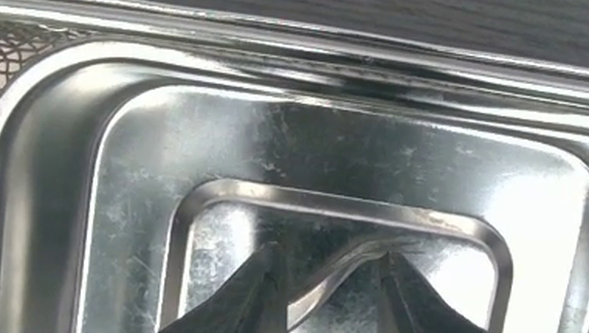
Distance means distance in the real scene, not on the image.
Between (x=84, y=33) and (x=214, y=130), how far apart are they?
0.153 ft

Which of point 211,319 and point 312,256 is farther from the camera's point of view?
point 312,256

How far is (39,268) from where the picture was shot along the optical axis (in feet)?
0.550

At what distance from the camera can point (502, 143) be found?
6.42 inches

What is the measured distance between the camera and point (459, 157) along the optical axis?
0.542ft

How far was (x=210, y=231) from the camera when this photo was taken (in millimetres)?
179

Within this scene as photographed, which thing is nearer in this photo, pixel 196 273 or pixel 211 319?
pixel 211 319

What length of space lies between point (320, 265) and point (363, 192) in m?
0.022

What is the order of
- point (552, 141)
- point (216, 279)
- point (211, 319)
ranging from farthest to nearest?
point (216, 279) → point (552, 141) → point (211, 319)

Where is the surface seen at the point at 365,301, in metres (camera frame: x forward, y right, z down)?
(0.172, 0.018, 0.035)

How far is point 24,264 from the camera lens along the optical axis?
159 millimetres

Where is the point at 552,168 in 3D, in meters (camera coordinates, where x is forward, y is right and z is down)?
(0.162, 0.064, 0.000)

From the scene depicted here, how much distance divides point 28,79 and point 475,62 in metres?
0.090

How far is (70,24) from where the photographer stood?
12.2 cm

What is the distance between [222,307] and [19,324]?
7.9cm

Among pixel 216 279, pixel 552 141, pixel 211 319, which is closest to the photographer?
pixel 211 319

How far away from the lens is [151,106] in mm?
174

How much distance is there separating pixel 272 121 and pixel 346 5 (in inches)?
1.61

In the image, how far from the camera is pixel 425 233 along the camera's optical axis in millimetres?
170

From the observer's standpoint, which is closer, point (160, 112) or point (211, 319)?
point (211, 319)

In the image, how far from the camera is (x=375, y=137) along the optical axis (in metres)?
0.167

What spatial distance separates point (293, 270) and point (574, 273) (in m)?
0.072

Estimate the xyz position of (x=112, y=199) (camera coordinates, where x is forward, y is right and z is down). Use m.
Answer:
(0.181, -0.048, 0.009)
